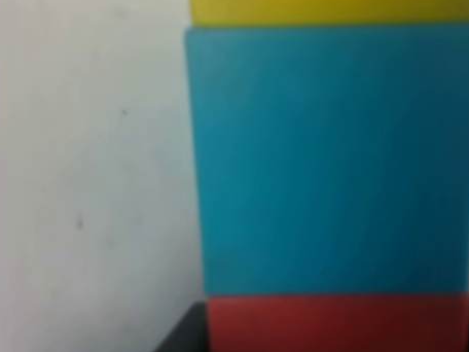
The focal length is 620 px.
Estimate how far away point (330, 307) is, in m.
0.103
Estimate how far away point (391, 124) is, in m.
0.096
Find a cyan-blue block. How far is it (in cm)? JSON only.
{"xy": [336, 132], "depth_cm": 9.7}
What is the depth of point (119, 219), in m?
0.125
